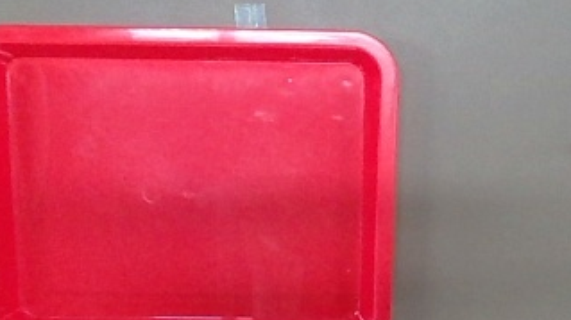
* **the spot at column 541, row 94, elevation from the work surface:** 0mm
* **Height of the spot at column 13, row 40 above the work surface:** 30mm
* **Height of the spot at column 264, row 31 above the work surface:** 26mm
